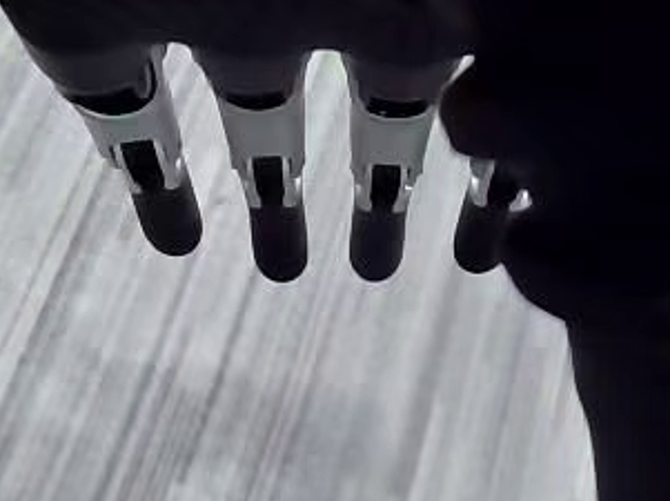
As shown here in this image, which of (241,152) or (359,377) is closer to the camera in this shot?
(241,152)

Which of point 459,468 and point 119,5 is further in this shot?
point 459,468

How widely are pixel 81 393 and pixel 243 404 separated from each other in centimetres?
14.5

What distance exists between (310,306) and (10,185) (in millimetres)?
283

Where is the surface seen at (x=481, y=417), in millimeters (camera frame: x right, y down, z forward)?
(180, 203, 792)

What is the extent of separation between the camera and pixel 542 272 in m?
0.071

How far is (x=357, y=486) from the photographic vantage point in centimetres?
69.1

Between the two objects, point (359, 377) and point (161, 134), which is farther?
point (359, 377)

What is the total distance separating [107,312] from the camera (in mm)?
613

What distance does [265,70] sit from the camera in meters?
0.116

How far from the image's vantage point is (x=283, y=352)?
0.685 meters

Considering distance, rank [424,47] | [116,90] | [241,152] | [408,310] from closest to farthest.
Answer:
[424,47] < [116,90] < [241,152] < [408,310]

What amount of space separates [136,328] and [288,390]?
157 millimetres

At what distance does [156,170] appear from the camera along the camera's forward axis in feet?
0.489

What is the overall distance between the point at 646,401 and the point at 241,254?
63.1cm

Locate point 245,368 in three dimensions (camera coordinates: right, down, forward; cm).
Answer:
(-8.7, 11.6, 66.2)

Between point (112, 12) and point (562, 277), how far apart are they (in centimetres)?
6.3

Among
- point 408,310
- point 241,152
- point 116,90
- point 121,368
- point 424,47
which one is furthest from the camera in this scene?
point 408,310

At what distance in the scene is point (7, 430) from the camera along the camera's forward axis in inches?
21.83

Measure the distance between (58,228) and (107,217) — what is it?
41 mm

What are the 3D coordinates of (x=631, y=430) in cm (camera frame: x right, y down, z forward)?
(3.4, 2.0, 7.1)

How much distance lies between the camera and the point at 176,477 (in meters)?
0.607

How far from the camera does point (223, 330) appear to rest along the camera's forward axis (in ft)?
2.164
